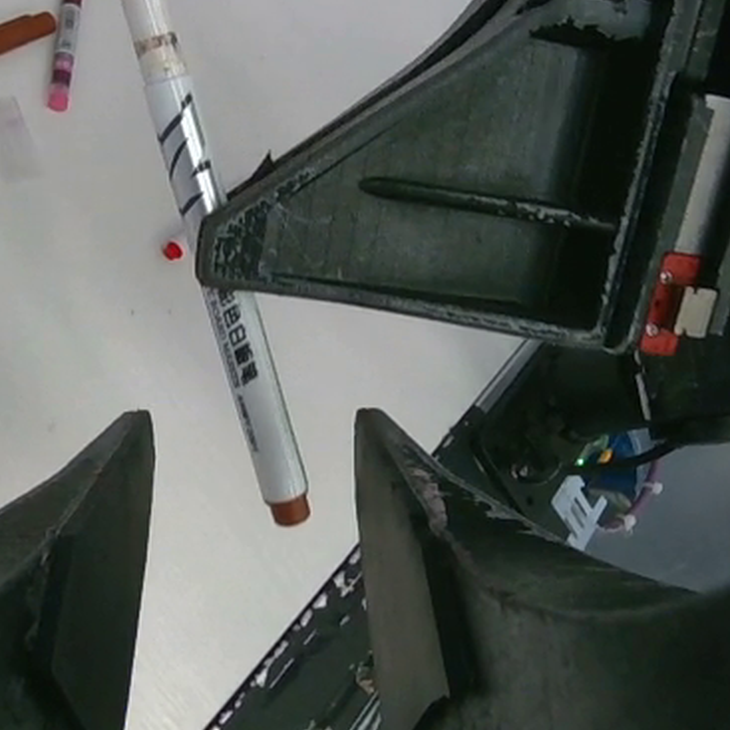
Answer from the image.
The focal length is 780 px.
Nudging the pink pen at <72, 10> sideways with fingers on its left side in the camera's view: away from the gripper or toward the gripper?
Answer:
Toward the gripper
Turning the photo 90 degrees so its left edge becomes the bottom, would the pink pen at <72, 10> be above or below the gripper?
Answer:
Below
